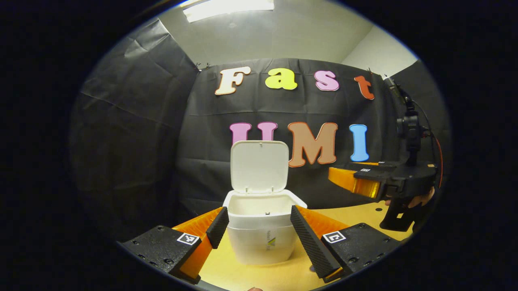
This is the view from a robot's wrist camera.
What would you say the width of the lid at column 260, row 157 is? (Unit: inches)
About 7.6 inches across.
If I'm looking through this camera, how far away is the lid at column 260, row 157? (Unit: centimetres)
40.9 centimetres.
